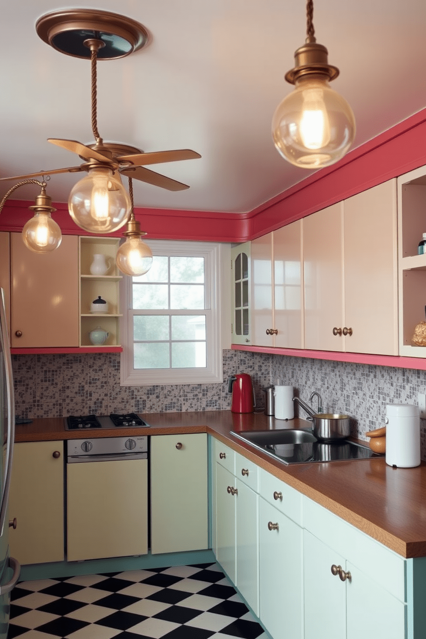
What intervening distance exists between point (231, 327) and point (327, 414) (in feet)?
4.75

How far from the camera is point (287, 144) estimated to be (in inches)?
43.6

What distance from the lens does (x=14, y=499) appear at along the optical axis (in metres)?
3.70

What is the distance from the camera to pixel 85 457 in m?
3.82

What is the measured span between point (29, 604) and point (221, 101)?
2926 mm

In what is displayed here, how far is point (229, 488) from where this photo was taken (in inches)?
137

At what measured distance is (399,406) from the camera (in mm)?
2543

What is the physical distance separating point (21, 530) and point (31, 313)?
1.38 metres

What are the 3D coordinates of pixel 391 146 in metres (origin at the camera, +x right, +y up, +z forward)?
(0.75, 0.73, 2.51)

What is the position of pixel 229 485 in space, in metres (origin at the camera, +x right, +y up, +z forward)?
(0.10, -0.98, 3.53)

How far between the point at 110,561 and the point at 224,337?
183 cm

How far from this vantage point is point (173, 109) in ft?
7.88

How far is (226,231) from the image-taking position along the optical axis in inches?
178

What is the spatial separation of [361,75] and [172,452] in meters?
2.65

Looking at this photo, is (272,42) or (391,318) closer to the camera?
(272,42)

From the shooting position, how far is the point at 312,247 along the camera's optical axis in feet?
10.6

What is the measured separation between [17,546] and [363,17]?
3.44 meters

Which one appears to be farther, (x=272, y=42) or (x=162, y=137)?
(x=162, y=137)

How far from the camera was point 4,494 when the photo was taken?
2117 millimetres

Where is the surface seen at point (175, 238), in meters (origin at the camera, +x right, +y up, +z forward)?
(-0.27, 0.60, 4.41)

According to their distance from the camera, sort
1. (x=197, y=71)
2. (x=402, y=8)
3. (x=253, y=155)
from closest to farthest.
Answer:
(x=402, y=8) → (x=197, y=71) → (x=253, y=155)

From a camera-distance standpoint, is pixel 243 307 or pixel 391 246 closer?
pixel 391 246

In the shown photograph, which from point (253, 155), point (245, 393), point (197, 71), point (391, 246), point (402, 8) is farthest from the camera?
point (245, 393)
